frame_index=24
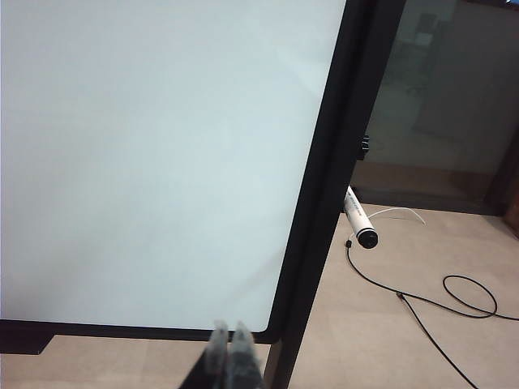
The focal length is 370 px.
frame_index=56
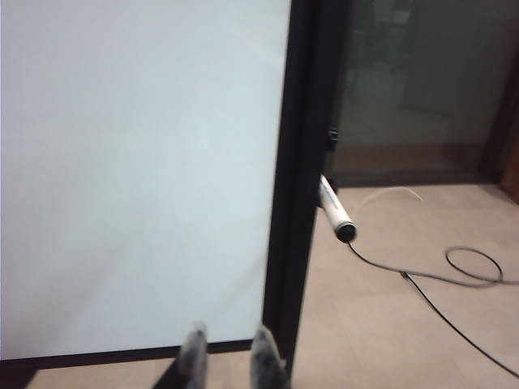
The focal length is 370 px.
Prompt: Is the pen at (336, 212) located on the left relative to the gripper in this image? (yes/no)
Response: No

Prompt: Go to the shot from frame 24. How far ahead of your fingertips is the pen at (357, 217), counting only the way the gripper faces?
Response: 18 centimeters

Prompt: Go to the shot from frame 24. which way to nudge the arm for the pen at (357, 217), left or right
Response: Right

